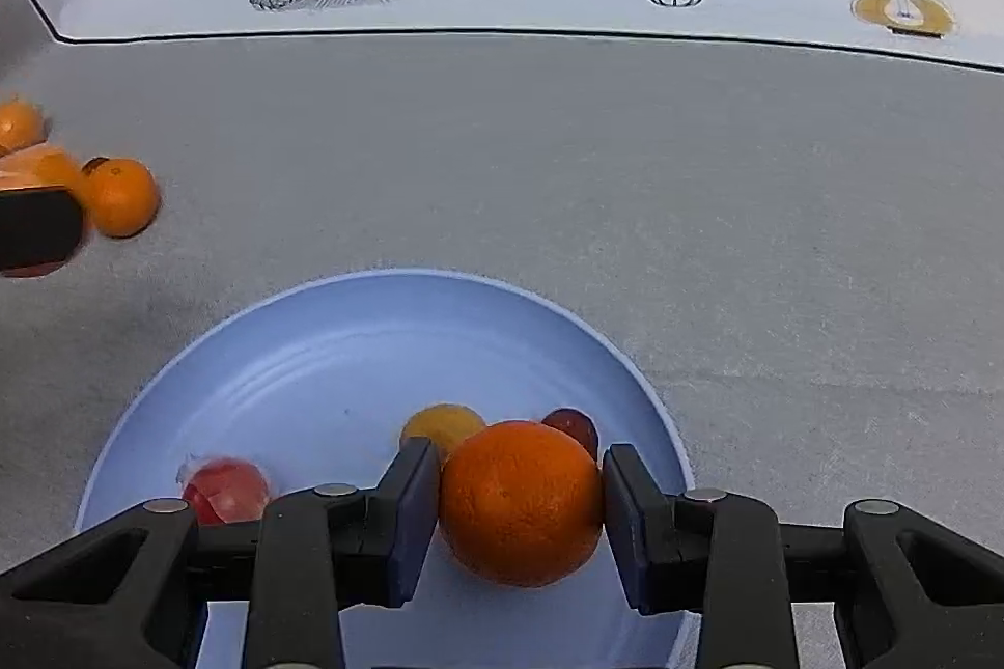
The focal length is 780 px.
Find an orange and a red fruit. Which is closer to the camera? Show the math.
Orange: at (520, 506), depth: about 13.2 cm
Red fruit: at (226, 488), depth: about 23.1 cm
Depths: 13.2 < 23.1
Closer to the camera: orange
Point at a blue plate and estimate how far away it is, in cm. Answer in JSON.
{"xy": [307, 385], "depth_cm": 27.7}
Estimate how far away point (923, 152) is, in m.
0.328
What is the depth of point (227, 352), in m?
0.273
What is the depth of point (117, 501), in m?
0.237
